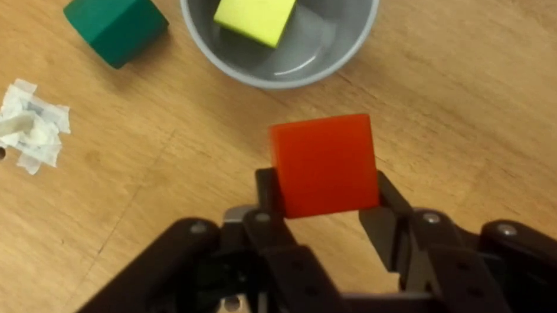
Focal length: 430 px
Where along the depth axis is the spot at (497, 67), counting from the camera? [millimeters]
250
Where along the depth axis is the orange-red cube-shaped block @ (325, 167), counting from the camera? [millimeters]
145
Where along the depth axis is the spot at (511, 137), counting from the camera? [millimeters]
252
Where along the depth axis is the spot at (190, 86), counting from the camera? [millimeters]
240
